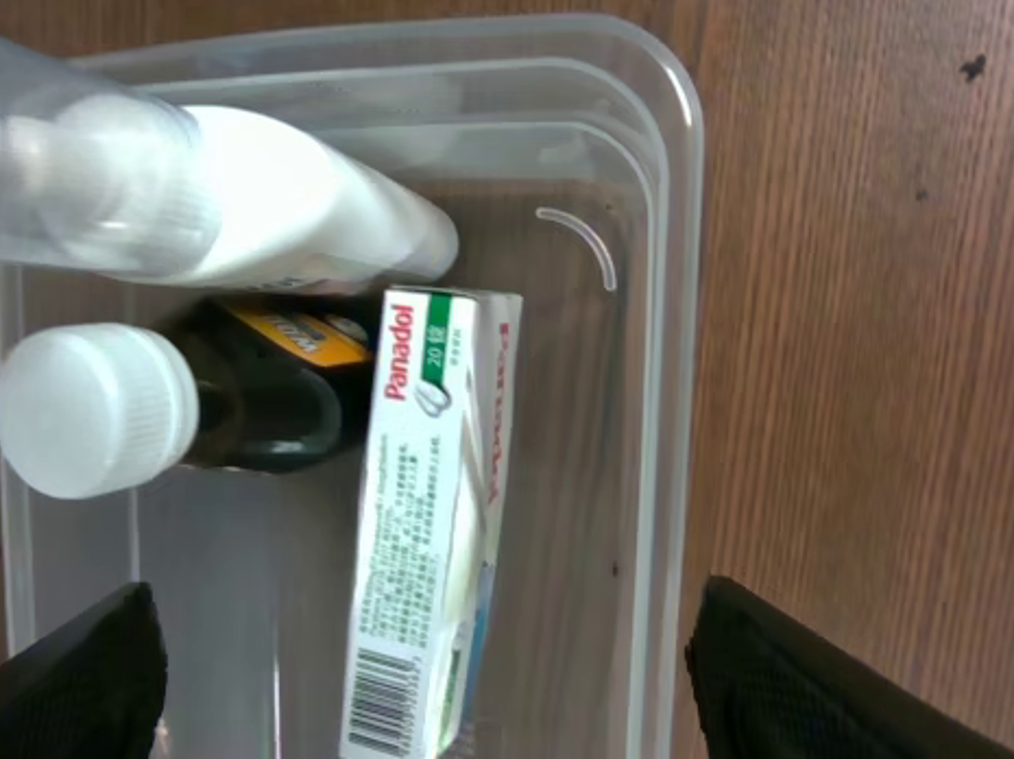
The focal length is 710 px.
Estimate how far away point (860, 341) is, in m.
0.19
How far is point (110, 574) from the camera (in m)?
0.27
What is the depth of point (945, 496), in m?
0.18
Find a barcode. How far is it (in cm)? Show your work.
Pixel: (384, 675)
Edge pixels: (351, 700), (414, 707)
Size in pixels = √((414 - 351)² + (707 - 700)²) = 63 px
Physical size ≈ 1.6 cm
Depth = focal length × physical size / size in pixels = 710 × 1.6 / 63 = 18.0 cm
